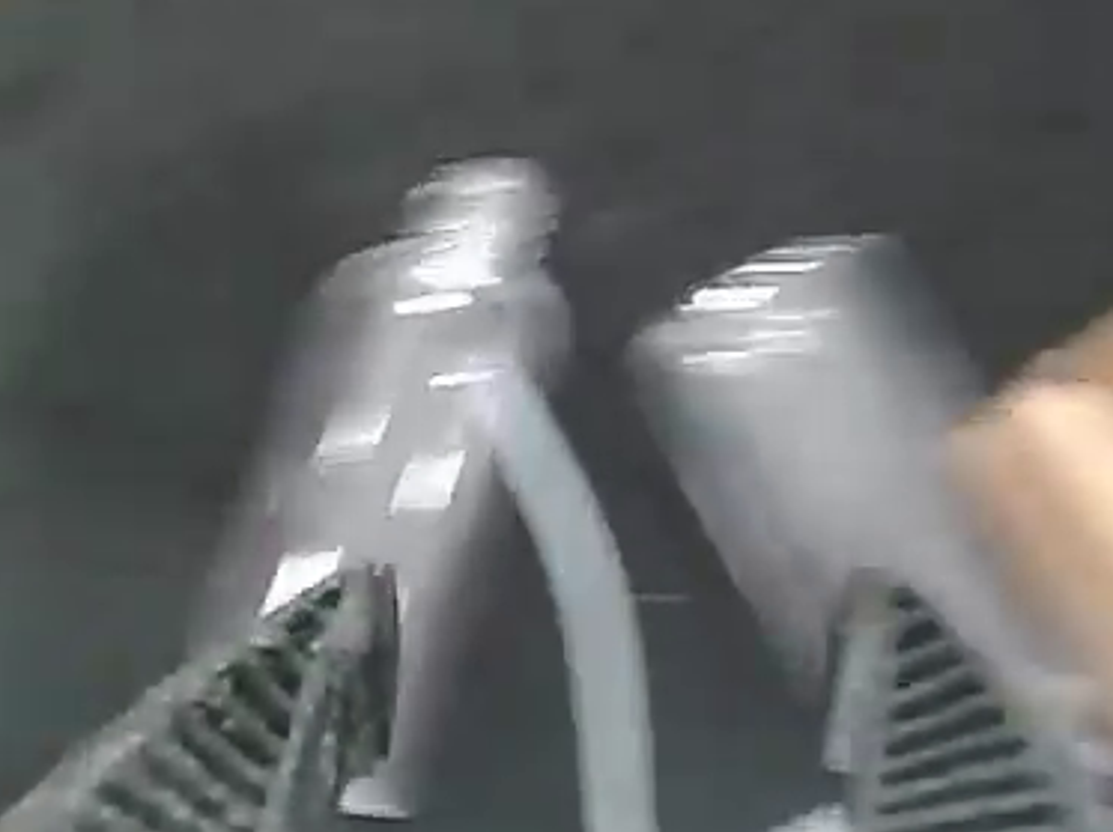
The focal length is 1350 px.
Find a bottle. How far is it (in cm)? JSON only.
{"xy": [374, 472], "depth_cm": 24.3}
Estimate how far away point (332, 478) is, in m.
0.245
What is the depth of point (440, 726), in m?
0.244
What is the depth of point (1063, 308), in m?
0.247
